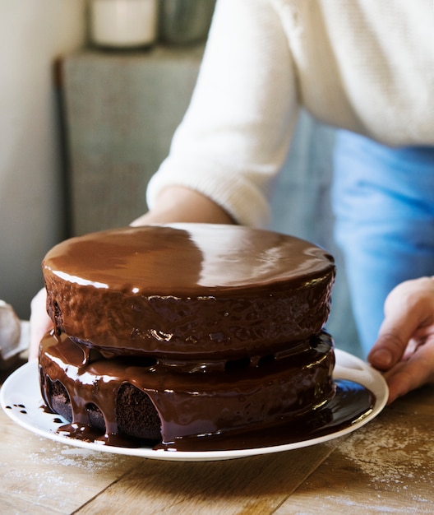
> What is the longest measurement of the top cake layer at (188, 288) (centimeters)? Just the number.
19.5
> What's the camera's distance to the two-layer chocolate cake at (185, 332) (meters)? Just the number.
0.768
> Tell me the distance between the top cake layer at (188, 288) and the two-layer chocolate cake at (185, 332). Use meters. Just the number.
0.031
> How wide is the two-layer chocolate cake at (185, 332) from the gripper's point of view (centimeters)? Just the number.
19.5
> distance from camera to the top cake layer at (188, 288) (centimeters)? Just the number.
76.0
